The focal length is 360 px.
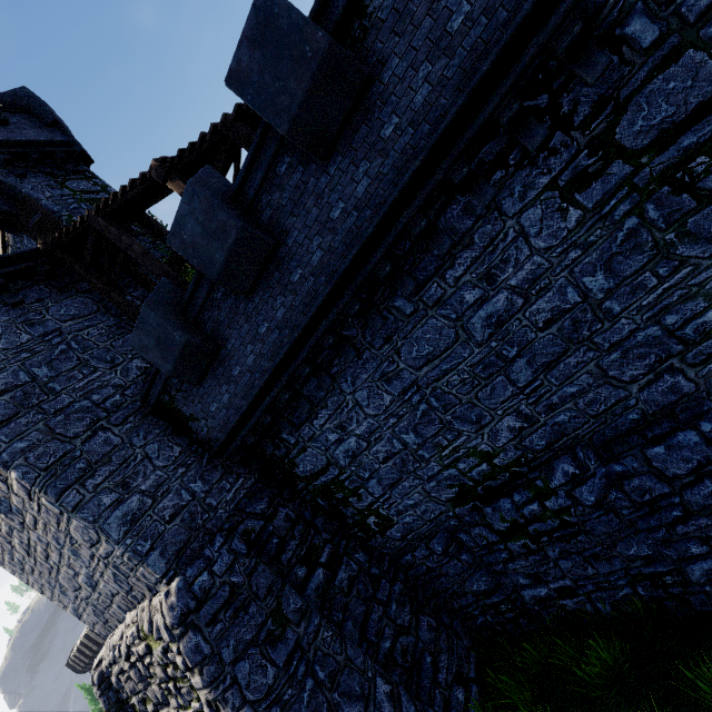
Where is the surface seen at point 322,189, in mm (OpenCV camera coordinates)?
(-591, -2898, 6203)

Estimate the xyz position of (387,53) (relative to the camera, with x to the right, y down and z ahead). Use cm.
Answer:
(46, -436, 514)

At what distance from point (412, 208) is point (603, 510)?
7.00 metres

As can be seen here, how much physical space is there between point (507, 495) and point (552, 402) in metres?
2.67

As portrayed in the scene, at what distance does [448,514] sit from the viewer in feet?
30.8

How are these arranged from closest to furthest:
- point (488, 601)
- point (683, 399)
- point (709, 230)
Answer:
point (709, 230) < point (683, 399) < point (488, 601)

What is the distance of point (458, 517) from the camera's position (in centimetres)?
935

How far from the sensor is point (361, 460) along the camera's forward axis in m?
9.40

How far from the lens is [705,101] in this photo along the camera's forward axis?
483cm

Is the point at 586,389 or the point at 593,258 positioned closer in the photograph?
the point at 593,258

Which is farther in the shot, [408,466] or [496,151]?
[408,466]

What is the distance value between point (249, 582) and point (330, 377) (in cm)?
490

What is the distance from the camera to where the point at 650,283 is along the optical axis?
5918mm

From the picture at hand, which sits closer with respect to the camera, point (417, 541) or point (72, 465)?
point (72, 465)

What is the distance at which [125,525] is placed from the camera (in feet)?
26.8

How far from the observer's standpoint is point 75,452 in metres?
8.50

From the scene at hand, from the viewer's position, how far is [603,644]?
303 inches

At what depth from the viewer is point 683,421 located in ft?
21.7

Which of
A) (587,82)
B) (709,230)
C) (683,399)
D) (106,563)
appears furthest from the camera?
(106,563)

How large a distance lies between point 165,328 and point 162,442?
3654 mm

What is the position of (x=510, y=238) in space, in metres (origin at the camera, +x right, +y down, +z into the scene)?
(2.68, -2.04, 6.19)

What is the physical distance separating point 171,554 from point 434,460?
6.57 metres

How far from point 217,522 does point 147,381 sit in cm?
463
